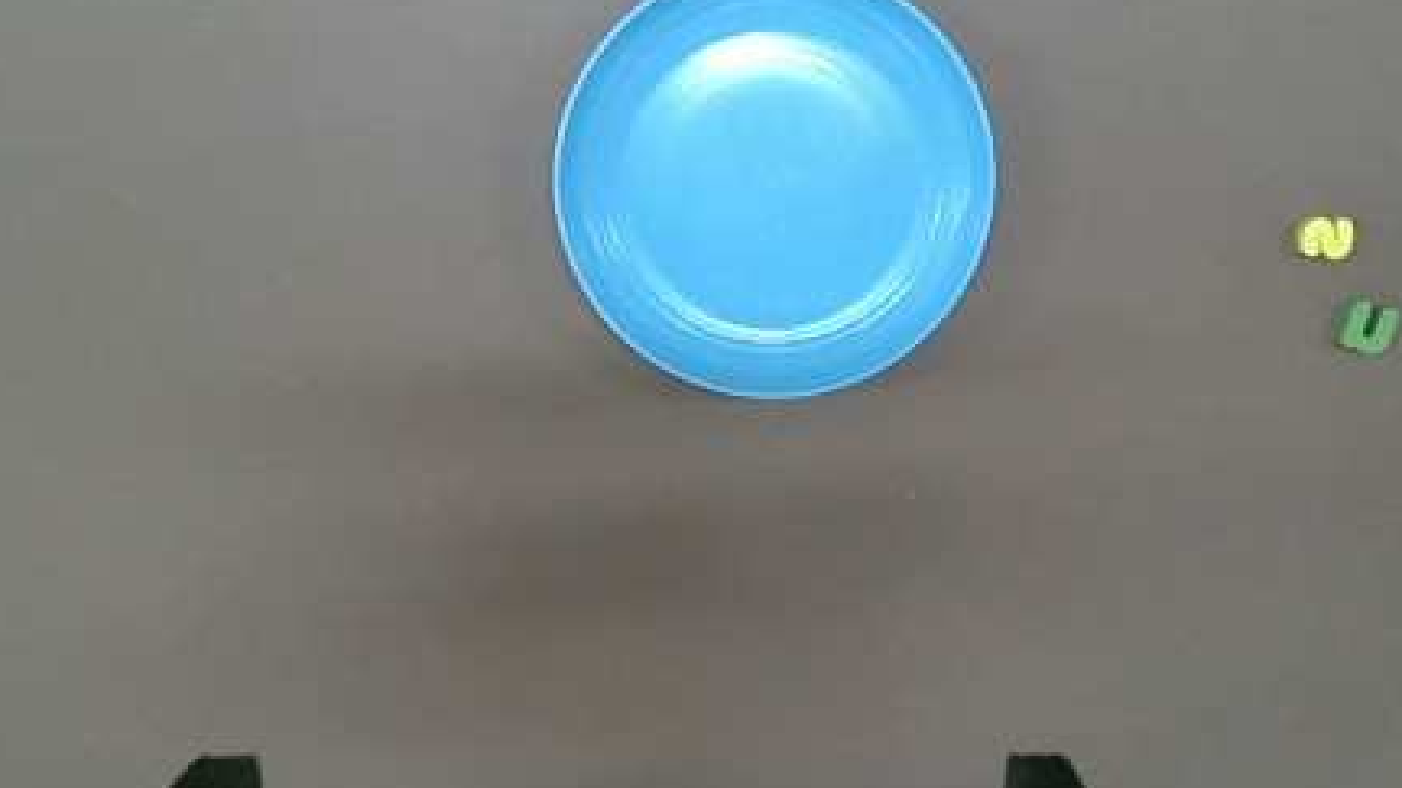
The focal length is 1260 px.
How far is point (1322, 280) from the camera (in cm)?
60.4
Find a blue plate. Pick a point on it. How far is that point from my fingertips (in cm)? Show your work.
Where the fingertips would meet: pixel (638, 781), depth ≈ 16.4 cm
Blue plate: pixel (777, 147), depth ≈ 58.2 cm
Forward = object depth − fingertip depth = 58.2 − 16.4 = 41.8 cm
Right of the fingertips ≈ 3.8 cm
Down from the fingertips ≈ -13.5 cm
Distance = √(forward² + right² + down²) = √(41.8² + 3.8² + (-13.5)²) = 44.1 cm
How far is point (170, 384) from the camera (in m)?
0.60
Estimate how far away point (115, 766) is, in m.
0.64
